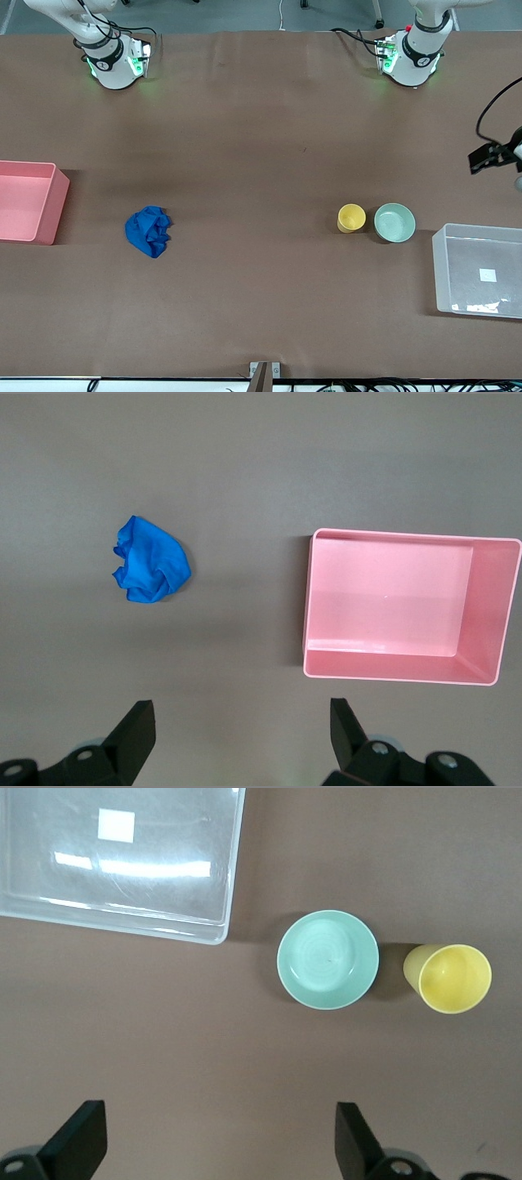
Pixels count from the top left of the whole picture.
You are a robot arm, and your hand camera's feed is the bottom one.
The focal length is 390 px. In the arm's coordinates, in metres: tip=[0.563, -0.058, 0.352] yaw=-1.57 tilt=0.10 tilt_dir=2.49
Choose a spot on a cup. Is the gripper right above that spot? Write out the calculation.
Cup: at (452, 978)
Going straight down, the gripper lands at: (252, 980)
Error right in the image: about 0.244 m
Error up in the image: about 0.004 m
Image right, in the arm's axes = (cos(yaw), sin(yaw)) = (cos(-1.57), sin(-1.57)) = (0.001, -1.000)
Image up, in the arm's axes = (-sin(yaw), cos(yaw)) = (1.000, 0.001)
Move = error right * image right + error up * image up = 0.244 * (0.001, -1.000) + 0.004 * (1.000, 0.001) = (0.004, -0.244) m
New position = tip + move = (0.563, -0.058) + (0.004, -0.244) = (0.567, -0.302) m
Length of the move = sqrt(0.004^2 + (-0.244)^2) = 0.244 m
Lined up (within 0.02 m)? 0.244 >= 0.02, so no
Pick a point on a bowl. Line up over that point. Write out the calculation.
Bowl: at (328, 958)
Going straight down, the gripper lands at: (252, 980)
Error right in the image: about 0.099 m
Error up in the image: about 0.027 m
Image right, in the arm's axes = (cos(yaw), sin(yaw)) = (cos(-1.57), sin(-1.57)) = (0.001, -1.000)
Image up, in the arm's axes = (-sin(yaw), cos(yaw)) = (1.000, 0.001)
Move = error right * image right + error up * image up = 0.099 * (0.001, -1.000) + 0.027 * (1.000, 0.001) = (0.027, -0.099) m
New position = tip + move = (0.563, -0.058) + (0.027, -0.099) = (0.590, -0.157) m
Length of the move = sqrt(0.027^2 + (-0.099)^2) = 0.103 m
Lined up before moving (within 0.02 m)? 0.103 >= 0.02, so no
